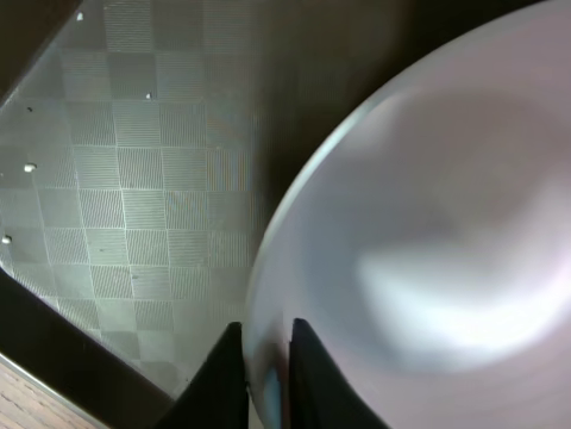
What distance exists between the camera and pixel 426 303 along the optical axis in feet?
0.399

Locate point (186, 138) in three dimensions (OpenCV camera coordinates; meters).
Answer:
(-0.028, -0.021, 0.106)

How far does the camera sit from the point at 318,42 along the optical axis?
0.099 m

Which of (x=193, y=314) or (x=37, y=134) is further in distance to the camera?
(x=193, y=314)

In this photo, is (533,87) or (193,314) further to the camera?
(193,314)

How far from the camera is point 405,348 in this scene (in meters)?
0.126

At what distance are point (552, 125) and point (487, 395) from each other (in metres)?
0.085

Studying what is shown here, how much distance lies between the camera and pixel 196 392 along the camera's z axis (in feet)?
0.200

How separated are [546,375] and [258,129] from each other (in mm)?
117

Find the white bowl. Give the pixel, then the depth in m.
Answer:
(443, 238), 0.115 m

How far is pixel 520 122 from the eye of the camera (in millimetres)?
105

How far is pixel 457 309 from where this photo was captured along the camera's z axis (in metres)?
0.123

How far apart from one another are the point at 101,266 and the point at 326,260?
7.0cm

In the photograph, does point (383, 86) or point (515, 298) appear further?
point (515, 298)

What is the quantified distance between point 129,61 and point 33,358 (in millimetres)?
93

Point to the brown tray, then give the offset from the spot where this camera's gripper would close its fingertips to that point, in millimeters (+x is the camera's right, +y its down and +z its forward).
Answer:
(121, 179), offset (-41, -45, 13)

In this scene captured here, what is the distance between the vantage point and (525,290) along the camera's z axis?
122mm

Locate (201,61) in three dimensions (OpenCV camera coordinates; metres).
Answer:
(-0.022, -0.040, 0.099)

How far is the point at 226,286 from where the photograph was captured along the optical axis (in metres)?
0.123
